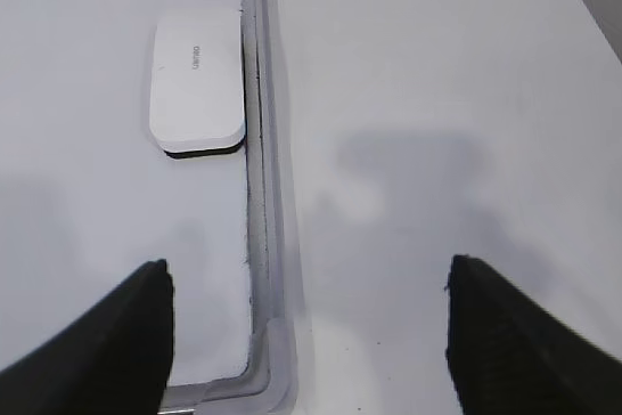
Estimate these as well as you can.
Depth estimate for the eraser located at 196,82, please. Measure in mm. Maybe 381 millimetres.
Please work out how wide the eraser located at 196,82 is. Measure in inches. About 2.5 inches across.
